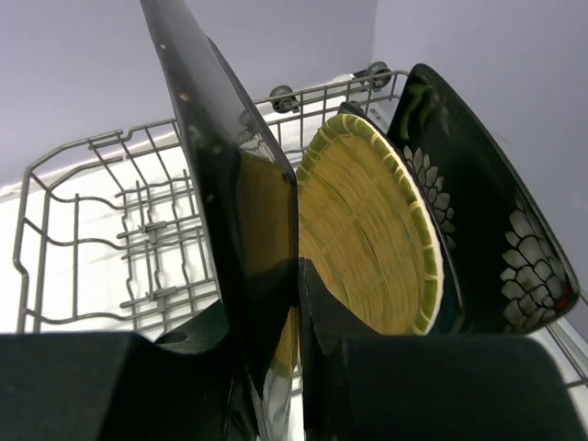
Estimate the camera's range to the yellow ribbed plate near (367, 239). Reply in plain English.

I'd estimate 267 millimetres.

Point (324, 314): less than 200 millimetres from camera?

yep

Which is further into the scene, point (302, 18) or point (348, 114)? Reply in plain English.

Point (302, 18), I'd say.

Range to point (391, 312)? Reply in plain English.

Looks like 232 millimetres.

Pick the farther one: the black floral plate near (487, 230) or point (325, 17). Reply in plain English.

Point (325, 17) lies farther out.

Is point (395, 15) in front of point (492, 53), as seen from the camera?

nope

